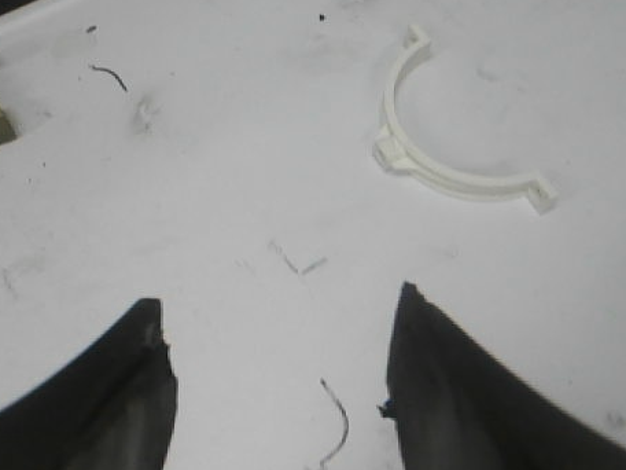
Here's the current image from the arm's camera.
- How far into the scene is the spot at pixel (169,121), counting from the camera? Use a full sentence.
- From the lens, the spot at pixel (169,121) is about 16.8 inches away.
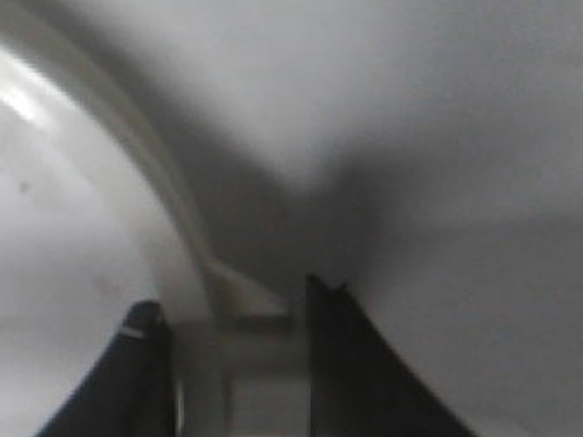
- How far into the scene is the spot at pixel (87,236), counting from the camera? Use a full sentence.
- From the lens, the spot at pixel (87,236) is about 5.3 inches away.
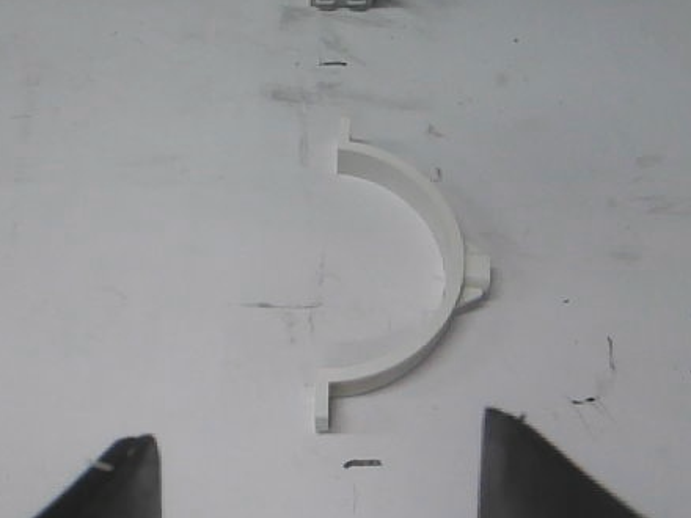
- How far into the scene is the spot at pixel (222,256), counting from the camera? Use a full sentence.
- From the lens, the spot at pixel (222,256) is about 14.2 inches away.
